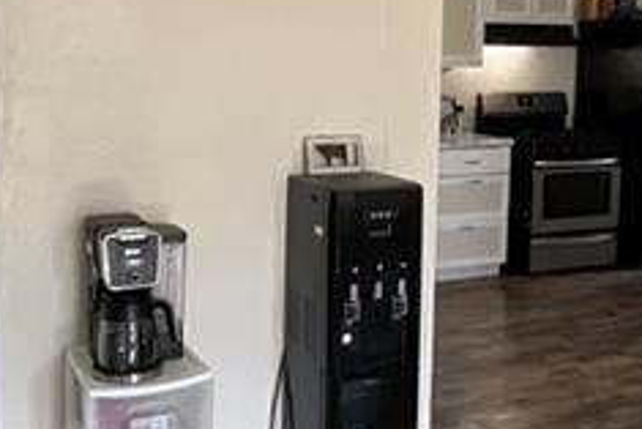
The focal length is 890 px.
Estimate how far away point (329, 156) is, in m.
2.684
